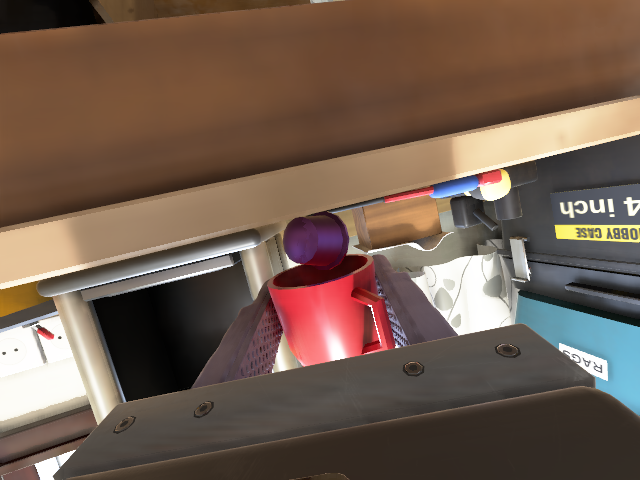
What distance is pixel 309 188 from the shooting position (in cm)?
8.9

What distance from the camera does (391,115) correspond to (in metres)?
0.123

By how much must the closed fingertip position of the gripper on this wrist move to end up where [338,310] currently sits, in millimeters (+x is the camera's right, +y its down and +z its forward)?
(4, 5, -52)

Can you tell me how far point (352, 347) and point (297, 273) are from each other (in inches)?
2.49

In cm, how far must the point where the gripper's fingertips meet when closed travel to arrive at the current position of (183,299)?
19.9

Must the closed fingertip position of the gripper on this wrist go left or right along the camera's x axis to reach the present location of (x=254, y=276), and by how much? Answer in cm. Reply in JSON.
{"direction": "left", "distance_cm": 5.4}

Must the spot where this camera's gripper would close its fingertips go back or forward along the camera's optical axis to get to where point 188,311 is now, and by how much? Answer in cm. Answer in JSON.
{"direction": "forward", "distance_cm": 12.1}

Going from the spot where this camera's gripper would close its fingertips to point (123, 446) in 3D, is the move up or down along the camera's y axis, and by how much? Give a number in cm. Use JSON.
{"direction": "down", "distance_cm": 1.7}

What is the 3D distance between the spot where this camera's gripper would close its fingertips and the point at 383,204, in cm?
24.9

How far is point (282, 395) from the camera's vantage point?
0.064 metres

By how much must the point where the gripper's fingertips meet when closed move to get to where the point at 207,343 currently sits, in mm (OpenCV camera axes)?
(-131, 87, 125)

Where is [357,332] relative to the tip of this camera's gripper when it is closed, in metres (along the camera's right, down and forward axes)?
(0.014, 0.017, -0.047)

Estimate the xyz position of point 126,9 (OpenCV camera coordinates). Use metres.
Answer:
(-0.155, -0.184, 0.220)

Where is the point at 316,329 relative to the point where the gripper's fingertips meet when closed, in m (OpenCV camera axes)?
(-0.007, 0.015, -0.050)

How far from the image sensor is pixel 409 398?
55 millimetres

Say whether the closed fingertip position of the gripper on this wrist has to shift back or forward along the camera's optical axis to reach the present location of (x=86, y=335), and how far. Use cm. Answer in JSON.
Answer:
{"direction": "forward", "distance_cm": 2.5}

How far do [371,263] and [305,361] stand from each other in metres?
0.062

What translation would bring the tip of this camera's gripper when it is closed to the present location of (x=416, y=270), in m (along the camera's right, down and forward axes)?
(0.210, 0.039, 0.430)

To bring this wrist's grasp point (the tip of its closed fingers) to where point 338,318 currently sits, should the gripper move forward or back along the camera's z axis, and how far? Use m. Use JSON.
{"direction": "back", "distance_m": 0.051}

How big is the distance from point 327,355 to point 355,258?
0.062 m
